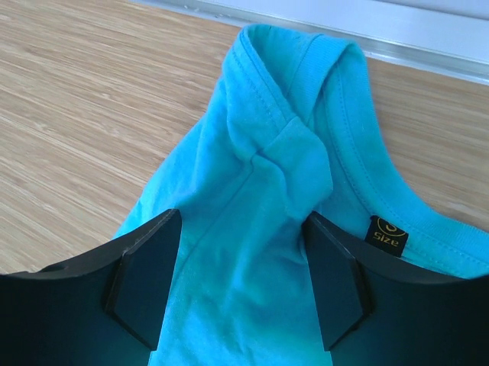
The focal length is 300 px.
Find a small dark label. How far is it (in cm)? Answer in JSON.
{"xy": [386, 236], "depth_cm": 13.3}
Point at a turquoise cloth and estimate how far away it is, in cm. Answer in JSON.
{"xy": [286, 145], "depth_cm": 13.5}
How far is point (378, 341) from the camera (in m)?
0.07
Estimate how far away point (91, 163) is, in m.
0.20
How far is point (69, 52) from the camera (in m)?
0.21
